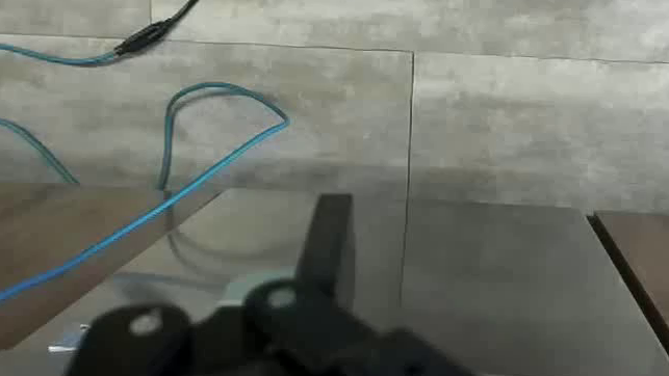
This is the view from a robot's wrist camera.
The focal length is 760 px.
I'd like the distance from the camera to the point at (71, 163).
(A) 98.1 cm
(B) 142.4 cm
B
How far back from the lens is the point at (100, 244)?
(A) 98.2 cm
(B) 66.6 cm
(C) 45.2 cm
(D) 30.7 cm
A
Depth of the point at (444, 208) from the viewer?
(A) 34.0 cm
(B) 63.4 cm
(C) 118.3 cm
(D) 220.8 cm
C
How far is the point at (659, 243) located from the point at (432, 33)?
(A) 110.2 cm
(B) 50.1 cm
B
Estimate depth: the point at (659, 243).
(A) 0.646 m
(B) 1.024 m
B
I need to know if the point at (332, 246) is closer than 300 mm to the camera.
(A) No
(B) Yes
B
